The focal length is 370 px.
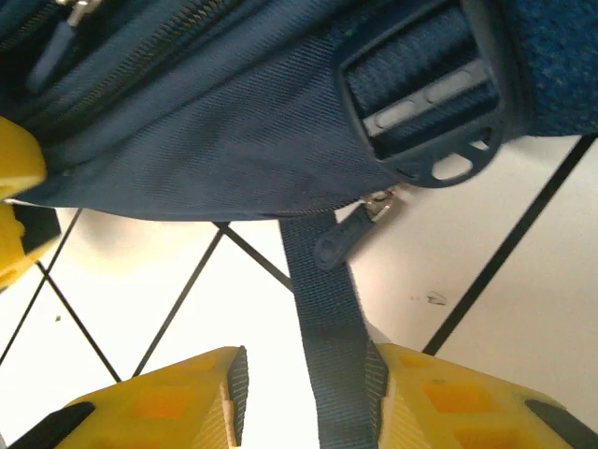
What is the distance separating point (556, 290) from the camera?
4.30 inches

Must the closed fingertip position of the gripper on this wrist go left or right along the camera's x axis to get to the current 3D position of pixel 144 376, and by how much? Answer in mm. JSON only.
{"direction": "left", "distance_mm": 33}

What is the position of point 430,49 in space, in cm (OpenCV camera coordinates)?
(2.7, -3.7, 7.6)

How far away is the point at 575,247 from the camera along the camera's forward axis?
0.355ft

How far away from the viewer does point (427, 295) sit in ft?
0.41

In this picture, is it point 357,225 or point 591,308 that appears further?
point 357,225

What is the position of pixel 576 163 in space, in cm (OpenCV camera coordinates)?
(8.4, -2.0, 11.1)

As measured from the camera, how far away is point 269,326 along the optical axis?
152 mm

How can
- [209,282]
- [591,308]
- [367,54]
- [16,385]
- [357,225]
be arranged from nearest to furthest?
[367,54] < [591,308] < [357,225] < [209,282] < [16,385]

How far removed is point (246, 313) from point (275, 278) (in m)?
0.02

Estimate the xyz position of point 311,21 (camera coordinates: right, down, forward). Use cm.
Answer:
(0.3, -4.5, 8.0)

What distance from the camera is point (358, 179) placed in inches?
4.51

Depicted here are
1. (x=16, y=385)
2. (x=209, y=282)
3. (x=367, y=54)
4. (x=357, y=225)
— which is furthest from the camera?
(x=16, y=385)

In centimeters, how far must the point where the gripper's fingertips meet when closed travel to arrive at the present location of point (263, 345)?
6.3

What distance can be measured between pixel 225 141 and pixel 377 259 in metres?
0.07

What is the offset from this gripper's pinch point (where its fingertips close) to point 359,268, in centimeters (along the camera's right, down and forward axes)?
(2.1, -1.9, 4.5)

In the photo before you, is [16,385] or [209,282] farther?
[16,385]

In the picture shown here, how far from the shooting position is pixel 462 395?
0.07 metres

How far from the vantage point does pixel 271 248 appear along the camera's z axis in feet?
0.51

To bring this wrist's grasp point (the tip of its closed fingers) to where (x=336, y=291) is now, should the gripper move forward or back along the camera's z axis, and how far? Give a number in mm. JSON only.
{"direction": "forward", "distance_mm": 46}

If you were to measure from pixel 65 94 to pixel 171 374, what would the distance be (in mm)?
82

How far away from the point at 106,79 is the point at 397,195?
0.324 ft

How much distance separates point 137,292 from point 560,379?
0.18 m

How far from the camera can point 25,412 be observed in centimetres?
22.1

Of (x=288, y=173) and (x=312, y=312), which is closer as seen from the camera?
(x=288, y=173)

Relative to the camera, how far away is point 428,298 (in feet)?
0.41
